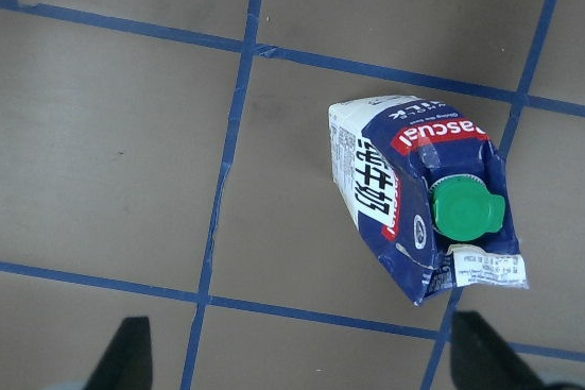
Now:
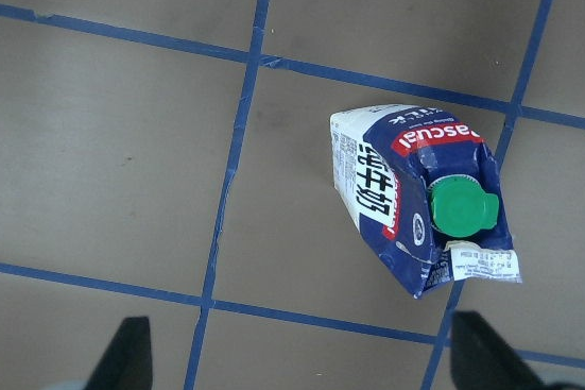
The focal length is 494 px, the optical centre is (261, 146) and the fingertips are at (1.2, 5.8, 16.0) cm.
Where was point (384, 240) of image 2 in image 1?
[384, 241]
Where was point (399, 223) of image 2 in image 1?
[400, 224]
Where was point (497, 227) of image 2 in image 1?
[503, 230]
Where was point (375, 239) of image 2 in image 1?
[374, 239]
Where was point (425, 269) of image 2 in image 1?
[426, 275]
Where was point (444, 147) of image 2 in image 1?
[447, 145]
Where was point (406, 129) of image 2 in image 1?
[406, 125]
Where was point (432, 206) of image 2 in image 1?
[434, 208]
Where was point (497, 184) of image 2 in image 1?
[503, 184]
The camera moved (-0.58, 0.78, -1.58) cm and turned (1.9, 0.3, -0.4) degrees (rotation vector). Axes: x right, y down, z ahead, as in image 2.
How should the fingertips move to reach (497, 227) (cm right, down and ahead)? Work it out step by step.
In image 1: (503, 230)
Lens distortion: small
With the camera's turn undone = (503, 230) rotated by (-1.9, -0.3, 0.4) degrees = (501, 248)
Parallax in y = 248 − 227 = 21 px
Pixels from centre = 248 − 146 = 102 px
Depth = (focal length × move down − pixels from centre × move ahead) / parallax = (494 × 0.78 − 102 × (-1.58)) / 21 = (385.32 − (-161.16)) / 21 = 546.48 / 21 = 26.0 cm
Right of the camera = (x − centre x) × depth / focal length = (497 − 261) × 26.0 / 494 = 12.4 cm
Down from the camera = (y − centre y) × depth / focal length = (227 − 146) × 26.0 / 494 = 4.3 cm
From the fingertips = (right, down, depth) − fingertips = (12.4, 4.3, 26.0) − (1.2, 5.8, 16.0) = (11.2, -1.5, 10.0) cm
Between the fingers? no
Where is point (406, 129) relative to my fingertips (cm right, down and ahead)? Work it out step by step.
In image 1: (406, 125)
Lens distortion: small
With the camera's turn undone = (406, 125) rotated by (-1.9, -0.3, 0.4) degrees = (403, 142)
Parallax in y = 142 − 129 = 13 px
Pixels from centre = 142 − 146 = -4 px
Depth = (focal length × move down − pixels from centre × move ahead) / parallax = (494 × 0.78 − (-4) × (-1.58)) / 13 = (385.32 − 6.32) / 13 = 379 / 13 = 29.2 cm
Right of the camera = (x − centre x) × depth / focal length = (406 − 261) × 29.2 / 494 = 8.6 cm
Down from the camera = (y − centre y) × depth / focal length = (129 − 146) × 29.2 / 494 = -1.0 cm
From the fingertips = (right, down, depth) − fingertips = (8.6, -1.0, 29.2) − (1.2, 5.8, 16.0) = (7.4, -6.8, 13.2) cm
Between the fingers? no
